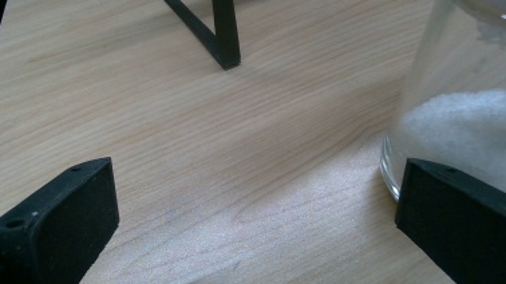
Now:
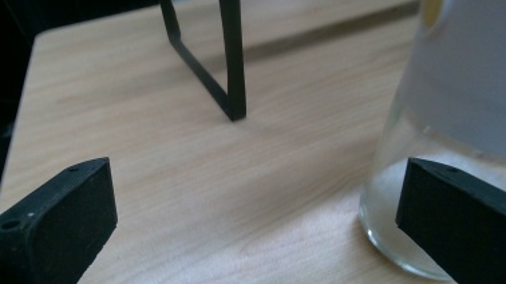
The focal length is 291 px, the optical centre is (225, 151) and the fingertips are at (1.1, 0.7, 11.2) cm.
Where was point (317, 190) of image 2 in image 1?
[327, 143]
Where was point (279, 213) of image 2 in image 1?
[280, 172]
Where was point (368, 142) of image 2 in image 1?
[389, 83]
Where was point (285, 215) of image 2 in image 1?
[288, 173]
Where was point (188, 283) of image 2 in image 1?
[169, 259]
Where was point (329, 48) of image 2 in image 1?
out of view
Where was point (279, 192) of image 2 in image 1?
[280, 147]
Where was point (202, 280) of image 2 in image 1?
[187, 255]
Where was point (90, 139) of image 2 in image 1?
[63, 100]
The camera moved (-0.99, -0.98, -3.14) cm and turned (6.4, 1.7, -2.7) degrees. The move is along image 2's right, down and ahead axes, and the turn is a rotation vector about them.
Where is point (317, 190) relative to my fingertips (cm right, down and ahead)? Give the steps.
Same point in image 1: (327, 143)
Lens distortion: small, but the shift is too small to rely on once the turn is undone
Depth ≈ 17.7 cm
Right of the camera = (x − centre x) × depth ÷ focal length = (317 − 225) × 17.7 ÷ 291 = 5.6 cm
Down from the camera = (y − centre y) × depth ÷ focal length = (190 − 151) × 17.7 ÷ 291 = 2.4 cm
Offset = (right, down, depth) − fingertips = (5.6, 2.4, 17.7) − (1.1, 0.7, 11.2) = (4.5, 1.7, 6.5) cm
Would closing now pinch that exact spot? no
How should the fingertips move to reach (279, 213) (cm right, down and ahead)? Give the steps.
Same point in image 1: (280, 172)
Lens distortion: small
With the camera's turn undone = (280, 172) rotated by (-6.4, -1.7, 2.7) degrees = (270, 207)
Disparity in x = 270 − 279 = -9 px, too small to triangulate
Depth ≈ 16.8 cm
Right of the camera = (x − centre x) × depth ÷ focal length = (279 − 225) × 16.8 ÷ 291 = 3.1 cm
Down from the camera = (y − centre y) × depth ÷ focal length = (213 − 151) × 16.8 ÷ 291 = 3.6 cm
Offset = (right, down, depth) − fingertips = (3.1, 3.6, 16.8) − (1.1, 0.7, 11.2) = (2.0, 2.9, 5.6) cm
Would closing now pinch that exact spot? no
